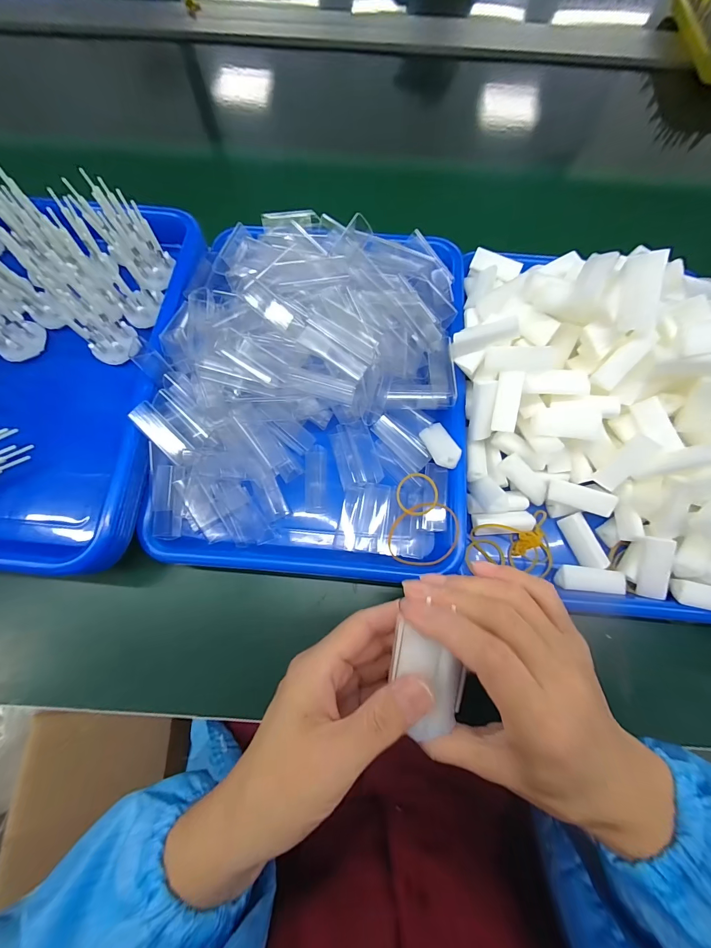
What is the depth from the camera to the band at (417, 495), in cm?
28.4
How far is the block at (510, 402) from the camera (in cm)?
27.5
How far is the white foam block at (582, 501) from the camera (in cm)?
28.8
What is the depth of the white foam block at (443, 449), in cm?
29.1
